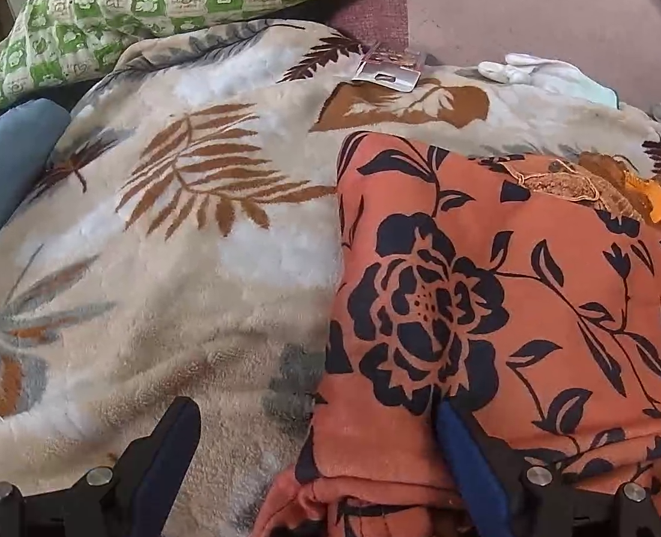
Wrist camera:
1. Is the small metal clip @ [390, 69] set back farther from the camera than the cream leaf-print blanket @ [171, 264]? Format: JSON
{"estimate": true}
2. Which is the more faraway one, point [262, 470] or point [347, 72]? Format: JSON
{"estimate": "point [347, 72]"}
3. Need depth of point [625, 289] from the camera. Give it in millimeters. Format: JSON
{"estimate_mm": 143}
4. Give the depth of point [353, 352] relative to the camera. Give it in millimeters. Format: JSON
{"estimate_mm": 120}
